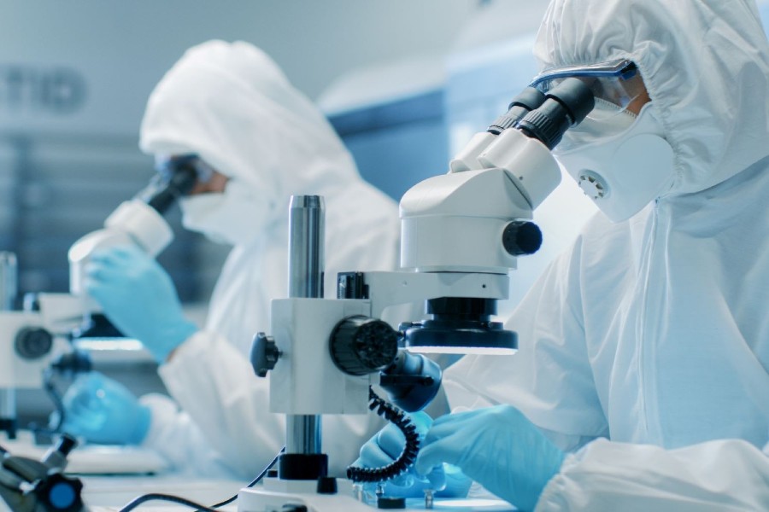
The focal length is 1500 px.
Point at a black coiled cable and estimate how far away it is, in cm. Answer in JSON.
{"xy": [404, 455], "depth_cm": 135.5}
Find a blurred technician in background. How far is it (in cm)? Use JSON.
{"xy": [249, 218], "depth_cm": 244.2}
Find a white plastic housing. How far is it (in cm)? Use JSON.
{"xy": [476, 206], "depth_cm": 129.2}
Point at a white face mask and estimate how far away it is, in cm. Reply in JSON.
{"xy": [620, 164], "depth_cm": 146.3}
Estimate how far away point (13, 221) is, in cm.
330.5
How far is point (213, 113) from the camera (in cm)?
245.2
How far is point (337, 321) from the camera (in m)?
1.306
